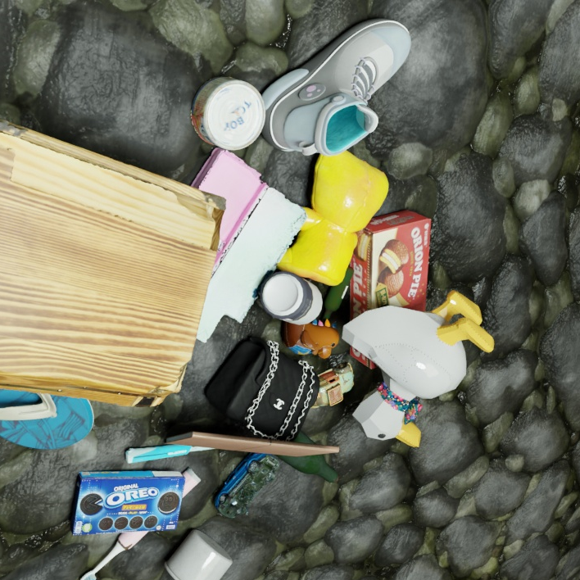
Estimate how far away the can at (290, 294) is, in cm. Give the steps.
Opposite edges: (258, 298), (322, 298)
Real span ≈ 8.9 cm
Span in the image = 322 - 258 = 64 px
Focal length ≈ 750 px
Depth = focal length * real span / span in the image = 750 * 8.9 / 64 = 104.3 cm
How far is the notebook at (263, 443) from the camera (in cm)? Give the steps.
Opposite edges: (174, 436), (338, 453)
Real span ≈ 23.2 cm
Span in the image = sqrt((338 - 174)^2 + (453 - 436)^2) = 165 px
Depth = focal length * real span / span in the image = 750 * 23.2 / 165 = 105.5 cm
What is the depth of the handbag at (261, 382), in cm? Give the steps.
Opposite edges: (222, 362), (305, 418)
Real span ≈ 14.6 cm
Span in the image = sqrt((305 - 222)^2 + (418 - 362)^2) = 100 px
Depth = focal length * real span / span in the image = 750 * 14.6 / 100 = 109.5 cm
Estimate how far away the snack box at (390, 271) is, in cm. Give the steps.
Opposite edges: (406, 209), (406, 308)
Real span ≈ 15.7 cm
Span in the image = 308 - 209 = 99 px
Depth = focal length * real span / span in the image = 750 * 15.7 / 99 = 118.9 cm
